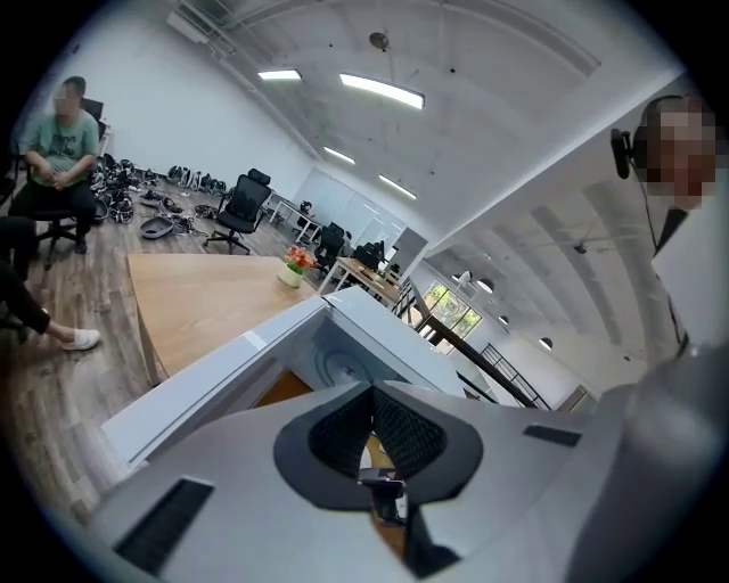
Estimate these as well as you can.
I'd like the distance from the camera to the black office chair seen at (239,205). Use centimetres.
Roughly 204.3 cm

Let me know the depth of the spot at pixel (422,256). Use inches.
Roughly 223.4 in

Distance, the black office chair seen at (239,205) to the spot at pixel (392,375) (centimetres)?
Roughly 295.7 cm

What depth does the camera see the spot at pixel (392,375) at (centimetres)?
Roughly 57.3 cm

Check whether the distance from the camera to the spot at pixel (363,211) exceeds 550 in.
No

